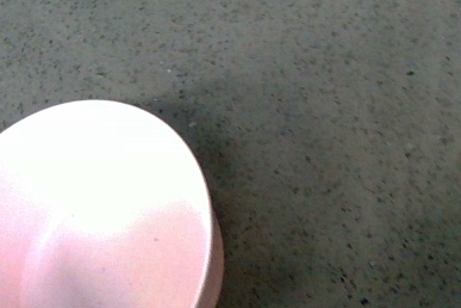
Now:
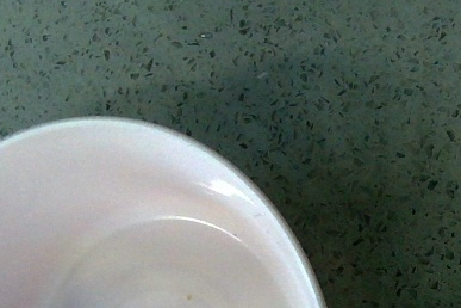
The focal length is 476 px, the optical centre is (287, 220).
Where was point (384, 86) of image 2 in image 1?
[266, 130]
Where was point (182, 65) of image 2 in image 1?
hidden
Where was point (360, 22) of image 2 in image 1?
[253, 92]
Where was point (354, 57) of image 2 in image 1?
[249, 113]
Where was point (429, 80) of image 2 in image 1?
[293, 126]
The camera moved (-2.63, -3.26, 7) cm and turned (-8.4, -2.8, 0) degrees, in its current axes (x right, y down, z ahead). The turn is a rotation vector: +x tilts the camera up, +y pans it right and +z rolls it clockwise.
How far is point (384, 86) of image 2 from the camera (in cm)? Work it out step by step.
Match in image 1: (266, 130)
Lens distortion: small
Corrected for the turn = (266, 130) rotated by (8.4, 2.8, 0) degrees = (289, 55)
Parallax in x = 289 - 384 = -95 px
Pixels from centre = 289 - 287 = 2 px
Depth = (focal length * move right - pixels from centre * move ahead) / parallax = (476 * (-2.63) - 2 * 7) / (-95) = (-1251.88 - 14) / (-95) = -1265.88 / (-95) = 13.3 cm
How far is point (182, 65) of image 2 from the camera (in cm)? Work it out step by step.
Match in image 1: hidden, so can't triangulate
Estimated depth ~ 14.9 cm
